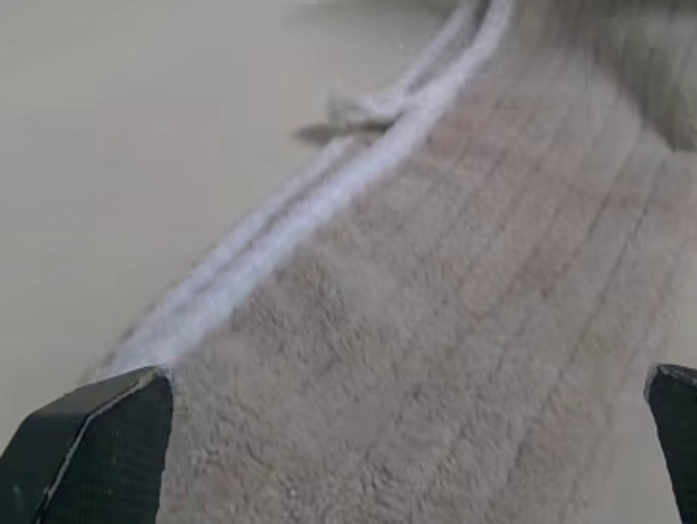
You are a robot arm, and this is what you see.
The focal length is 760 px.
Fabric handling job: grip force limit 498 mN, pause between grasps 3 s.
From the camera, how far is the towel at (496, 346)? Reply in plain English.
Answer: That's 7.0in.
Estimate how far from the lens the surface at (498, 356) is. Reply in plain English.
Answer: That's 6.9in.
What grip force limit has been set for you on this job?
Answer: 498 mN
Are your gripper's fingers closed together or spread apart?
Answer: Spread apart
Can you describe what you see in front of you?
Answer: A brownish-grey, towel-like fabric with faint lines and a white edging lies on a plain pale surface. A small white bit sticks out from the edging. Parts of my dark gripper show at the lower left and right.
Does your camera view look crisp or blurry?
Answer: It looks blurry and soft, with little fine detail.
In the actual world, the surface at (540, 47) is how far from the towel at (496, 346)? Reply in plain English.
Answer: It's about 6.7in.
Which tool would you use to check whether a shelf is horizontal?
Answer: A spirit level
